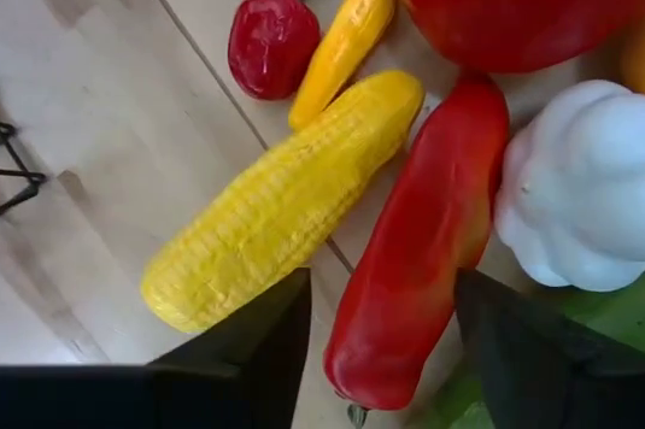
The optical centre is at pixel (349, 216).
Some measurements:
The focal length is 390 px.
[request] Find the long red pepper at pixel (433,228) in the camera frame (x right, y down, z forward) and report its coordinates in cm.
[reply] (2.6, 0.4, 12.2)
[request] Write the position of the yellow corn cob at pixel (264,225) relative to the camera as x, y, z, in cm, using the axes x right, y down, z forward.
[reply] (-2.7, 0.3, 12.6)
[request] What is the 3D position of the yellow vegetable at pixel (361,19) relative to the camera, given as x, y, z in cm with axes x right, y down, z forward?
[reply] (0.4, -6.6, 13.1)
